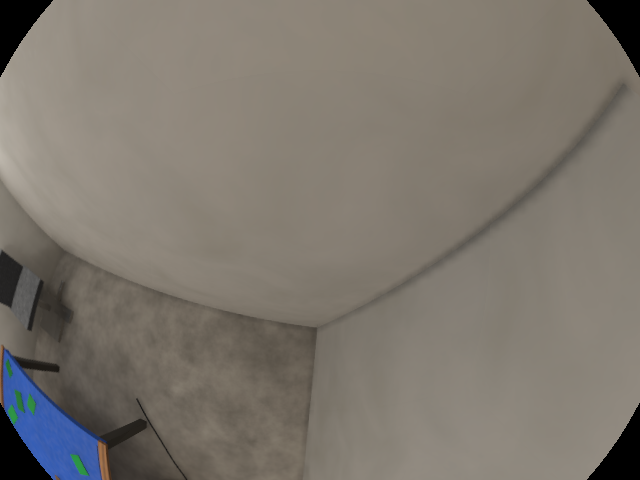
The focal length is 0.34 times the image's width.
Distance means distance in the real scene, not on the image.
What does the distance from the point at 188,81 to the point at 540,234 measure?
2.304 feet

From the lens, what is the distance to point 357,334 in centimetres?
104.3

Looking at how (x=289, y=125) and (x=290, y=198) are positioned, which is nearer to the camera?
(x=289, y=125)

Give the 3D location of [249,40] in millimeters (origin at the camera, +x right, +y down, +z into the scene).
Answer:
(-90, -253, 181)

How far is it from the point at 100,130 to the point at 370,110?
22.32 inches

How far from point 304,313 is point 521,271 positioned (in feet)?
4.009

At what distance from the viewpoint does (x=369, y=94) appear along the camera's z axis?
244mm

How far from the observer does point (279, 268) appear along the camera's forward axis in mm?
753

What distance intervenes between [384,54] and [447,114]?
12.9 centimetres

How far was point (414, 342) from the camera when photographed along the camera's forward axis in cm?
61.9

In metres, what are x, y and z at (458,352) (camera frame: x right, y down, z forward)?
(0.364, 0.296, 0.433)

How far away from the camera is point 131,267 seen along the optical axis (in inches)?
41.82

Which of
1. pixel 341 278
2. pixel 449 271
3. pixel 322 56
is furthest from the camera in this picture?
pixel 341 278

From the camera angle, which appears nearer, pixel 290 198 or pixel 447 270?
pixel 290 198

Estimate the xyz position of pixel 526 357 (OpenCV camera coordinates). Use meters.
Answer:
(0.416, 0.236, 0.244)

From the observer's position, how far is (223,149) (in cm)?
33.8

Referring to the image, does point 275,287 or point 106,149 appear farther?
point 275,287

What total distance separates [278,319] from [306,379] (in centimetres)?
57.8

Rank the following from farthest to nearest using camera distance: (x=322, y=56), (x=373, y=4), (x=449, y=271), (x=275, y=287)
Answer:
(x=275, y=287), (x=449, y=271), (x=322, y=56), (x=373, y=4)

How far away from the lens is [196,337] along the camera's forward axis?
1.457 meters

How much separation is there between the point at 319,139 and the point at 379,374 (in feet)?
2.832

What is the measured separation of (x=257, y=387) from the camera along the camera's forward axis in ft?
4.609

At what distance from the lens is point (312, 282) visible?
84.1 cm
